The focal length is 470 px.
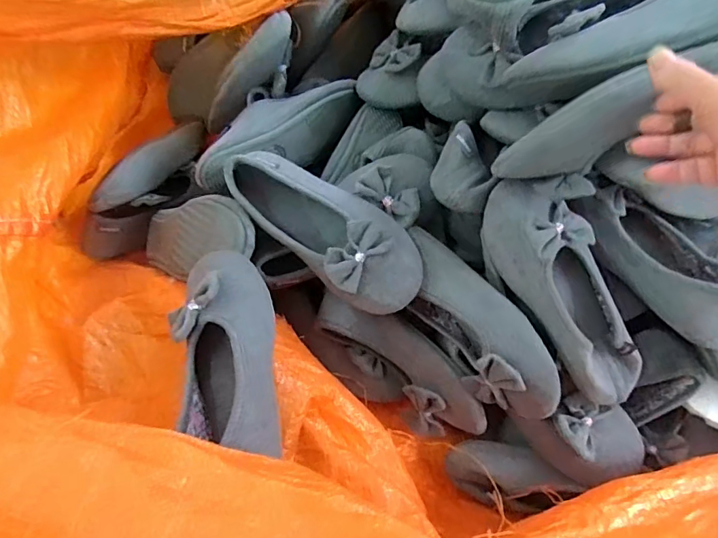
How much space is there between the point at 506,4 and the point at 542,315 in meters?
0.283

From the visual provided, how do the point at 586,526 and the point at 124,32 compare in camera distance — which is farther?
the point at 124,32

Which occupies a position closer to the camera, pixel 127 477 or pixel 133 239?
pixel 127 477

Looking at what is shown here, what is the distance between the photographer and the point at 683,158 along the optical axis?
1.216ft

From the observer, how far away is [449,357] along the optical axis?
0.511 metres

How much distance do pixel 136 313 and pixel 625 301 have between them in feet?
1.751

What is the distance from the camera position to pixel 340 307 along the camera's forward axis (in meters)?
0.538

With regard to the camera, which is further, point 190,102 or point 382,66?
point 190,102

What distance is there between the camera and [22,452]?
0.289m

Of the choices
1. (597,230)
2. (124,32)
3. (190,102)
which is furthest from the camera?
(190,102)

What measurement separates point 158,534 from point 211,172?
0.374 metres

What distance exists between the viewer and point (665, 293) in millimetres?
461

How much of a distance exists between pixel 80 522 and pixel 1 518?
44mm

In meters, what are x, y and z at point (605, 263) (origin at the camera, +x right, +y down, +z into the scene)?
(0.260, -0.005, 0.500)

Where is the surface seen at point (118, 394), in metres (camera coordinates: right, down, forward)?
(-0.248, 0.129, 0.489)

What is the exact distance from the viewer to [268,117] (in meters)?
0.556

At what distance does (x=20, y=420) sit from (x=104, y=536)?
9.4 cm

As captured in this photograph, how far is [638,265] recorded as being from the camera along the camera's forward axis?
18.48 inches

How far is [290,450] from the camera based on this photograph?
1.445 ft

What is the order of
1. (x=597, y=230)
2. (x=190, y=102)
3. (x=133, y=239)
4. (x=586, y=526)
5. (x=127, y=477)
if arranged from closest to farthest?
(x=127, y=477) < (x=586, y=526) < (x=597, y=230) < (x=133, y=239) < (x=190, y=102)

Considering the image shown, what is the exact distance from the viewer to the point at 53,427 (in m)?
0.306

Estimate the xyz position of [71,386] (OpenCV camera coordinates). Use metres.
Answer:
(-0.305, 0.124, 0.503)

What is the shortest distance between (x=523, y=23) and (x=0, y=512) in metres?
0.576
